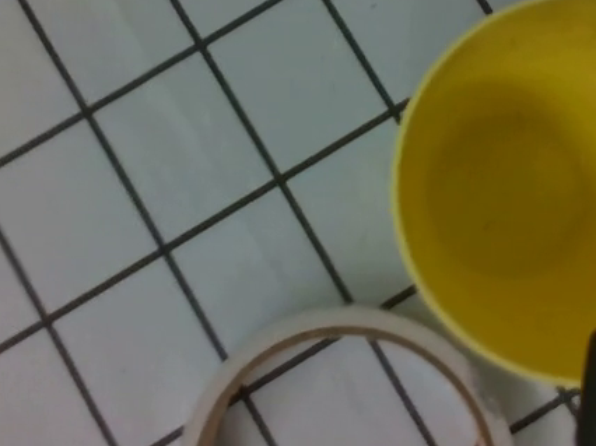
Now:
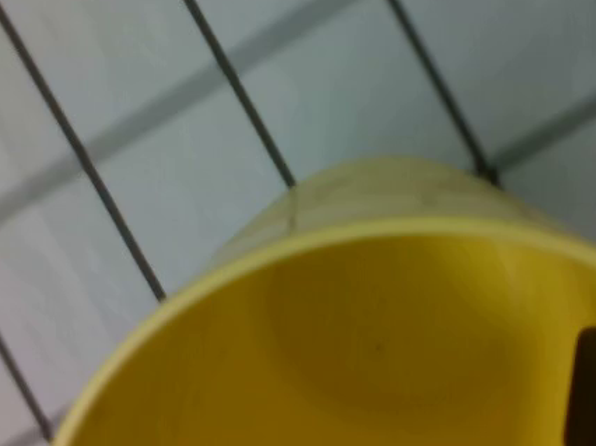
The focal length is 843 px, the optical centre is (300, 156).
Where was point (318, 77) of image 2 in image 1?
out of view
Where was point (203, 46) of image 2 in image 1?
out of view
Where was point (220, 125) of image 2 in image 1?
[303, 13]
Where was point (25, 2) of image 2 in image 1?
out of view
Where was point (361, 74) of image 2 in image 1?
out of view
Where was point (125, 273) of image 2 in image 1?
[230, 128]
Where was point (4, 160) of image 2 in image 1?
[135, 42]
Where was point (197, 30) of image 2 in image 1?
out of view
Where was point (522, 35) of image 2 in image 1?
out of view
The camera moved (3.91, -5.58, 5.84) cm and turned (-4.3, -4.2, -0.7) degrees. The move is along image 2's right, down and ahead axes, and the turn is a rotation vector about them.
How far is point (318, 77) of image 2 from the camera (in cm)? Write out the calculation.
Same point in image 1: out of view, so can't triangulate
Estimated depth ≈ 19.3 cm
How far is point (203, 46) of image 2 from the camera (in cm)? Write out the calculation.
Same point in image 1: out of view, so can't triangulate
Estimated depth ≈ 19.6 cm
